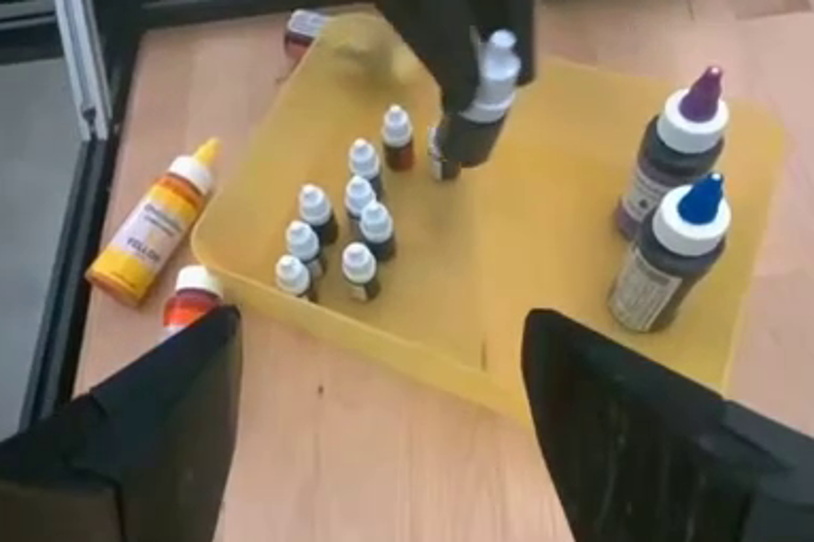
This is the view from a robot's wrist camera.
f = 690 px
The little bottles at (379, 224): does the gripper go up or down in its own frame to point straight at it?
Down
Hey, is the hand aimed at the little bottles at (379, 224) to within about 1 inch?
No
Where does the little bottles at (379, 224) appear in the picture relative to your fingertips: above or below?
Above
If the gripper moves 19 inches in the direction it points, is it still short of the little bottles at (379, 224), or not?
No
